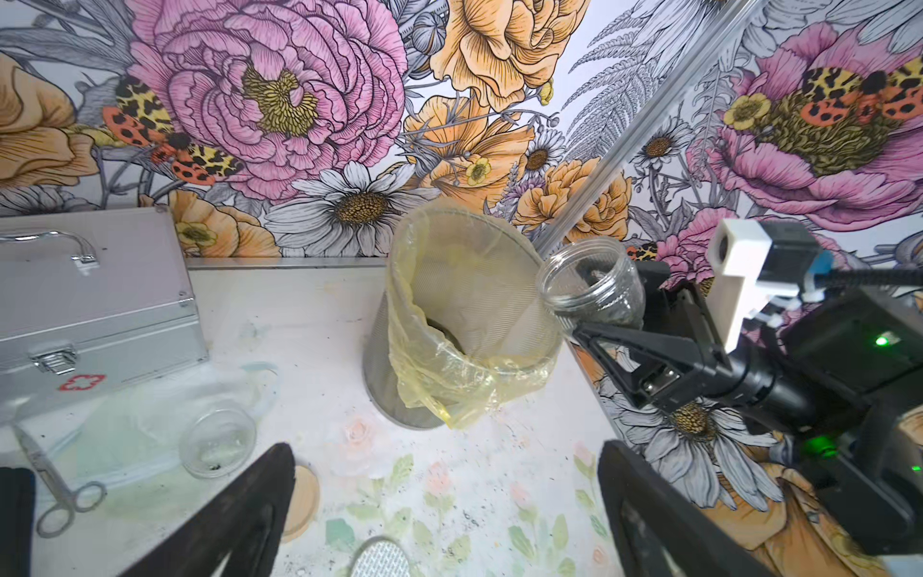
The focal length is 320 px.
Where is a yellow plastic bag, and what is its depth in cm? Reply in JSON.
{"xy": [472, 329], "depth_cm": 64.3}
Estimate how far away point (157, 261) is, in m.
0.398
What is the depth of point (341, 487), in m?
0.470
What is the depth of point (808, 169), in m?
0.533
